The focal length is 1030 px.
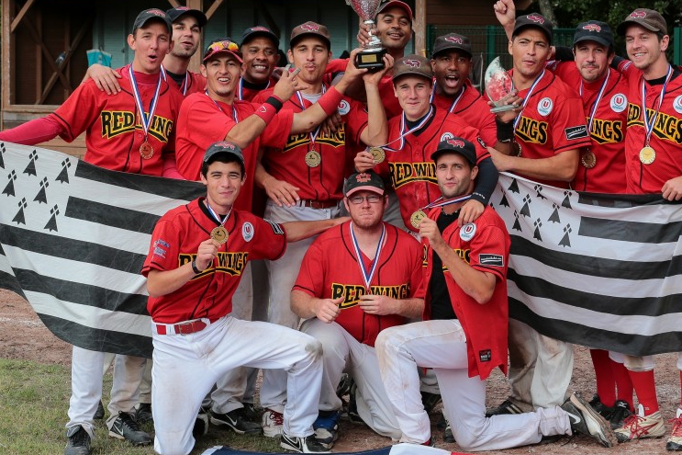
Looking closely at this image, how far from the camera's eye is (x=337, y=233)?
6.60 m

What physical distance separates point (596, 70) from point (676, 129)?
646 millimetres

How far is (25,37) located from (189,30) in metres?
17.8

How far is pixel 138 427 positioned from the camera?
6527mm

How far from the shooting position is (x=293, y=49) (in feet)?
22.6

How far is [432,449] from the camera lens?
604cm

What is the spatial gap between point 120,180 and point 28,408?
1.69 metres

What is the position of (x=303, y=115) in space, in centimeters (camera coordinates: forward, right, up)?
(661, -24, 72)

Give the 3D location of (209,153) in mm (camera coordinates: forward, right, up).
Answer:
(6032, -767, 435)

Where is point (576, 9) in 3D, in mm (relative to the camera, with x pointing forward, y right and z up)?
(26619, 6133, 5655)

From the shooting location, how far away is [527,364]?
6.71 m

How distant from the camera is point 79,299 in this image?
6546mm

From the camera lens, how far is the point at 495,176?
20.9 feet

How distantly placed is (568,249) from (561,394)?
0.93 metres

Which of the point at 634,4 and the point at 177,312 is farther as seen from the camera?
the point at 634,4

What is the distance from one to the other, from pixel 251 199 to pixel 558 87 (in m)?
2.11

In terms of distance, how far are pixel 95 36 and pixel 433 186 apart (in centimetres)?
1958

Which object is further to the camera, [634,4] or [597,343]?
[634,4]

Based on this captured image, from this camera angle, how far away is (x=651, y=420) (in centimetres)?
633

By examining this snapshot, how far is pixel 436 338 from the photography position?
615 centimetres

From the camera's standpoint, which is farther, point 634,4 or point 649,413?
point 634,4
